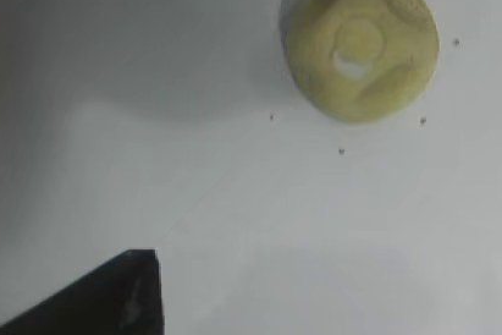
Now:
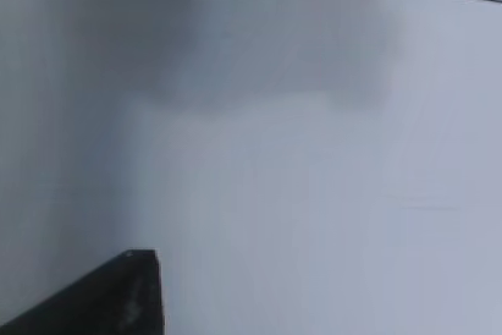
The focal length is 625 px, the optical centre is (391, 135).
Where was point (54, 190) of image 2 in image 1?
out of view
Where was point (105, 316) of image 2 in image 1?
on the gripper
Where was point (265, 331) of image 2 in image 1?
out of view
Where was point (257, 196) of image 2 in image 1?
out of view
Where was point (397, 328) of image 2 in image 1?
out of view
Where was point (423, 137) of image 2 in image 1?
out of view
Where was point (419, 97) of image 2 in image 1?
out of view
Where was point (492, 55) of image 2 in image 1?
out of view
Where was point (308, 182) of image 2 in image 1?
out of view
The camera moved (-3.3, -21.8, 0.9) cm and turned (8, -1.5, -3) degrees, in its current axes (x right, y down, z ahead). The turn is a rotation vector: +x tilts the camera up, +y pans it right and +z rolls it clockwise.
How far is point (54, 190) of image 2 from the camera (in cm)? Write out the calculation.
Same point in image 1: out of view, so can't triangulate
Estimated depth ≈ 29.4 cm
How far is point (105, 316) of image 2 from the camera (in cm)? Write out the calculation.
Same point in image 1: it moves with the camera, so can't triangulate
Estimated depth ≈ 9.8 cm
